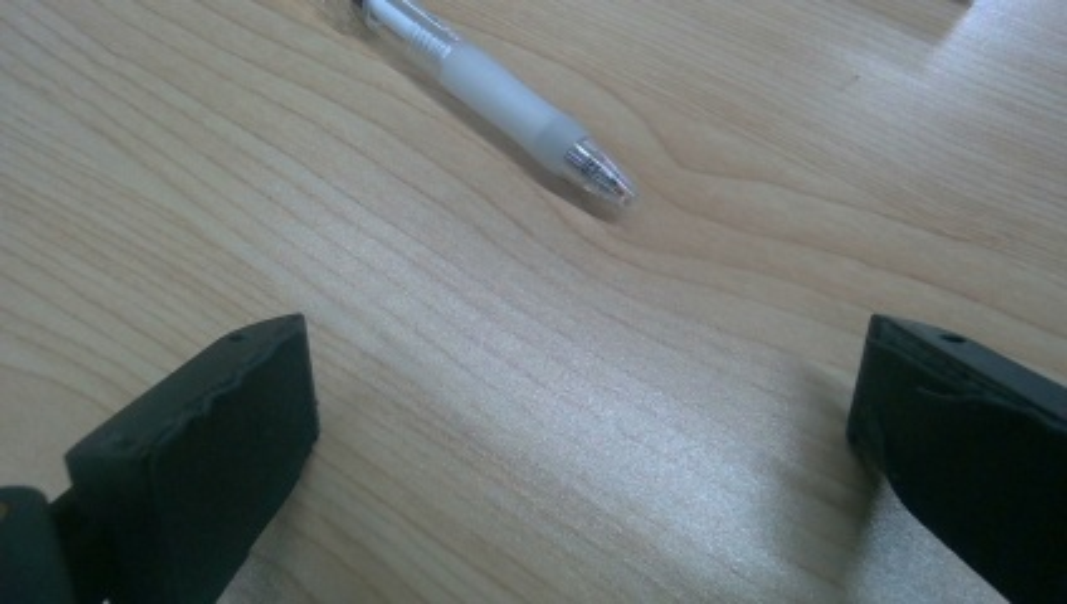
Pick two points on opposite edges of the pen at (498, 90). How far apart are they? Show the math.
Physical span: about 1.1 cm
Edge pixels: (480, 114), (511, 75)
Span in the image = sqrt((511 - 480)^2 + (114 - 75)^2) = 50 px
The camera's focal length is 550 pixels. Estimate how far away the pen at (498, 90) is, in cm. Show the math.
Distance = focal length * physical span / span in the image = 550 * 1.1 / 50 = 12.1 cm
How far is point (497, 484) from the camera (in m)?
0.10
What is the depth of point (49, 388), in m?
0.10
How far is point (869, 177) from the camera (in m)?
0.12
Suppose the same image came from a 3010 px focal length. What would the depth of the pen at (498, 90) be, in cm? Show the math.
Distance = focal length * physical span / span in the image = 3010 * 1.1 / 50 = 66.2 cm
